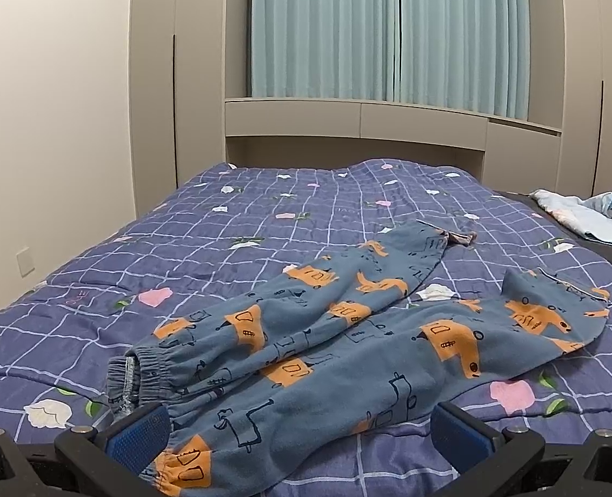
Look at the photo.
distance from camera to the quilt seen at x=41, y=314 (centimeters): 42.4
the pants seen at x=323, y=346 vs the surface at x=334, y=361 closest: surface at x=334, y=361
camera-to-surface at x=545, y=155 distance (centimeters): 193.0
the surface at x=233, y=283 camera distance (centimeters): 53.4
